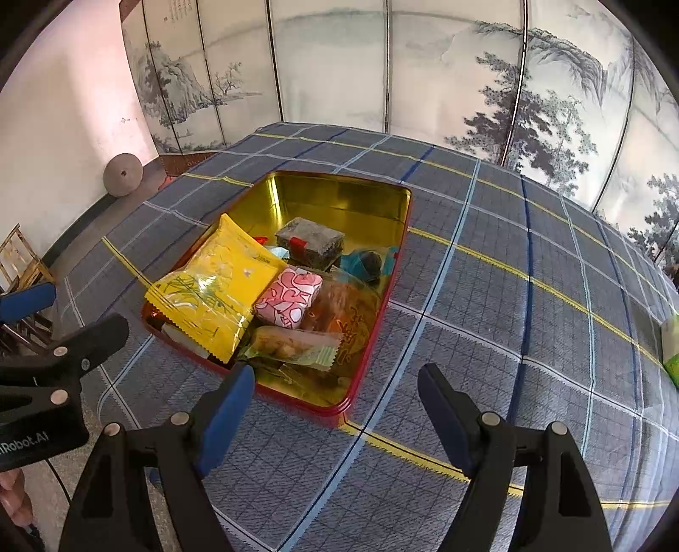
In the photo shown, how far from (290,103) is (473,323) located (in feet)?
3.938

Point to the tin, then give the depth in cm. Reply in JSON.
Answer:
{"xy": [374, 187], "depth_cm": 26.7}

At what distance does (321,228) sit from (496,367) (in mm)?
203

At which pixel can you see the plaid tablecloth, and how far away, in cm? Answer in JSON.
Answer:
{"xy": [509, 340], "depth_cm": 19.2}

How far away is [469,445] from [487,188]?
0.431 meters

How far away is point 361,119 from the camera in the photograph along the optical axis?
3.001ft

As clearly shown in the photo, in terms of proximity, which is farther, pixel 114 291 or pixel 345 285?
pixel 114 291

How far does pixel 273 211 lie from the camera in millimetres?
313

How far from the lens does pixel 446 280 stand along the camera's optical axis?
237mm

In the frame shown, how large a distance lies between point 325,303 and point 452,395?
11.1 cm

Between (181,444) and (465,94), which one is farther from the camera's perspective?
(465,94)

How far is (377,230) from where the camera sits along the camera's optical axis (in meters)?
0.283

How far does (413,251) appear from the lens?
0.264m

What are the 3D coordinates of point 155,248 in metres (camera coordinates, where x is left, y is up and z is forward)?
(0.245, 0.062, 0.293)

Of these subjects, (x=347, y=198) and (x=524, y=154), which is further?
(x=524, y=154)

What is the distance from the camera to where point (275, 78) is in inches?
33.62

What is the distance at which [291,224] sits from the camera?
252mm

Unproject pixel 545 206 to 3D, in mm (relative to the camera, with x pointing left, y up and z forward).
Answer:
(-382, 159, 338)

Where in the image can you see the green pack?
(671, 348)

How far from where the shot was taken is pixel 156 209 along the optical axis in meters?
0.362
